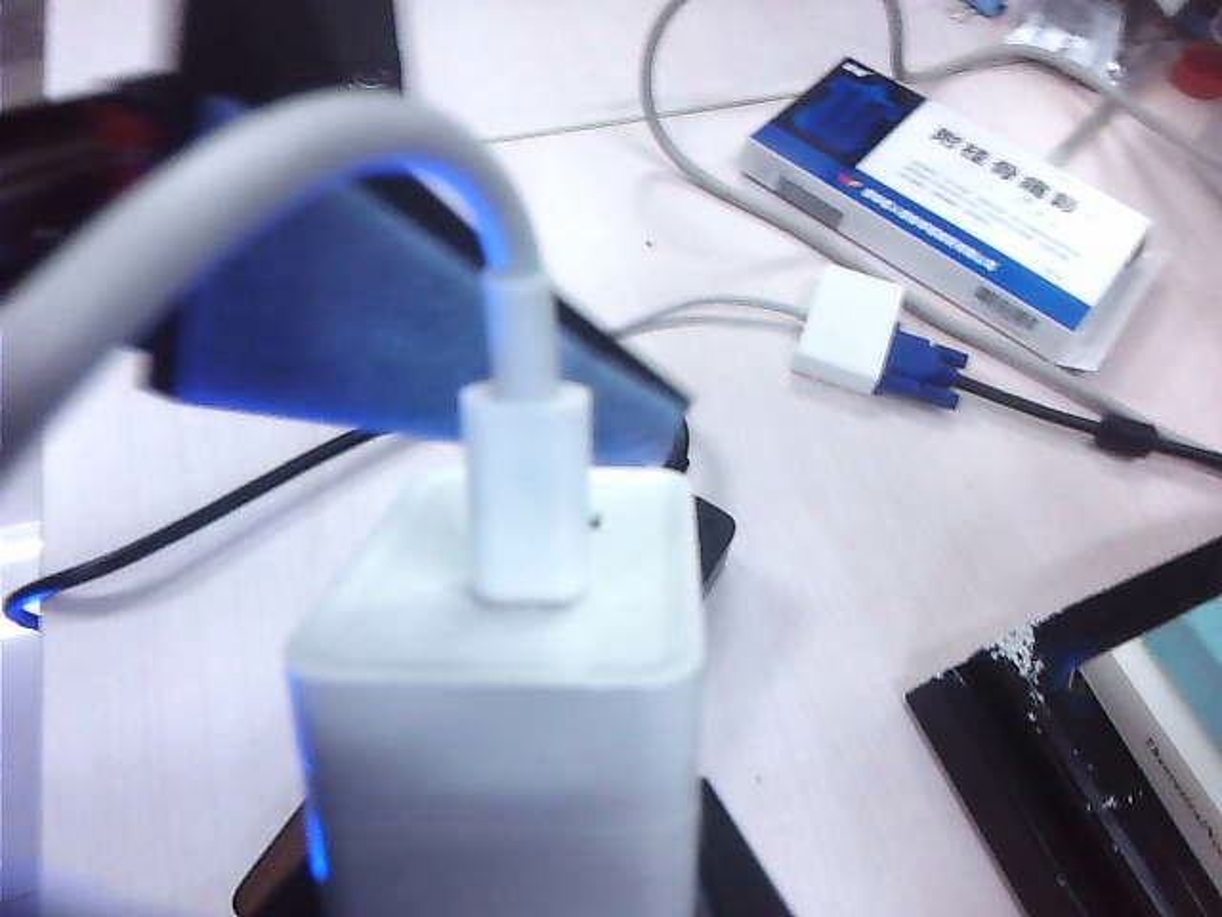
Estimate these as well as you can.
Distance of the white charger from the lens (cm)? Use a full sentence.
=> The distance between the camera and the white charger comes out to 6.8 cm.
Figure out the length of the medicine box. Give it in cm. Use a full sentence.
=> Measured end to end, the medicine box is approximately 20.1 cm.
